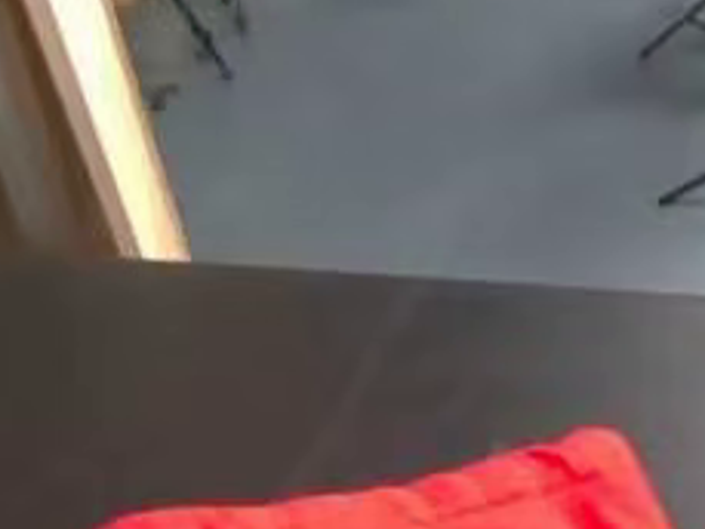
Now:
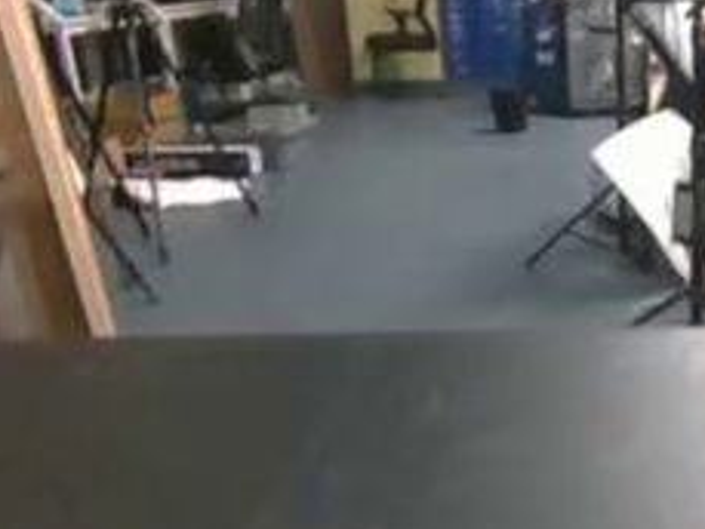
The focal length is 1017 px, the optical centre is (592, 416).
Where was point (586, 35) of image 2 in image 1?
out of view
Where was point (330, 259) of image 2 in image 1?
[423, 37]
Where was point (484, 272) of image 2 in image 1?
[593, 62]
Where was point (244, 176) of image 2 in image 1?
out of view
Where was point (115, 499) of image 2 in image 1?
out of view
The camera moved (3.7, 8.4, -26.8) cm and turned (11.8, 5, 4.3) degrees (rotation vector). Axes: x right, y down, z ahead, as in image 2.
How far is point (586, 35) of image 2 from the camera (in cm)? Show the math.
Same point in image 1: out of view, so can't triangulate
Depth ~ 604.1 cm
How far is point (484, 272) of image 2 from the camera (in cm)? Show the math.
Same point in image 1: (593, 62)
Lens distortion: small
Without the rotation = (593, 62) rotated by (-11.8, -5, -4.3) degrees = (488, 287)
Parallax in y = 287 - 272 = 15 px
Pixels from centre = 287 - 416 = -129 px
Depth = (focal length * move down - pixels from centre * move ahead) / parallax = (1017 * 8.4 - (-129) * (-26.8)) / 15 = (8542.8 - 3457.2) / 15 = 5085.6 / 15 = 339.0 cm
